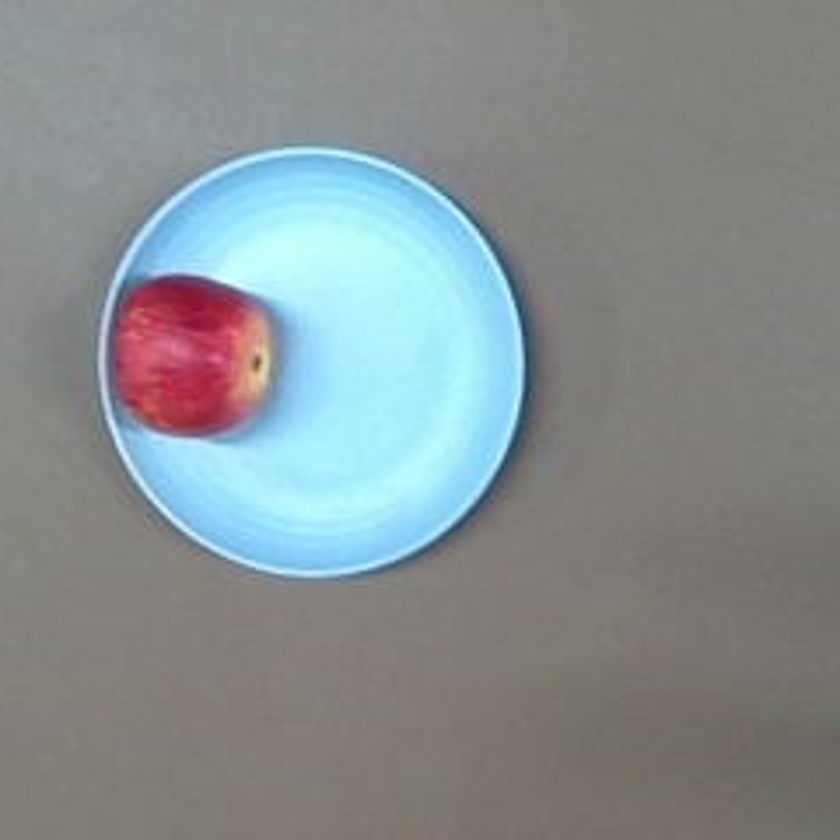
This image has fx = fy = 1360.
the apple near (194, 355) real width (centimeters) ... 7.3
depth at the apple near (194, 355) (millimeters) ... 585
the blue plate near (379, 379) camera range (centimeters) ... 65.1
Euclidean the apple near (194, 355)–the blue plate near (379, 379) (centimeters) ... 10.2
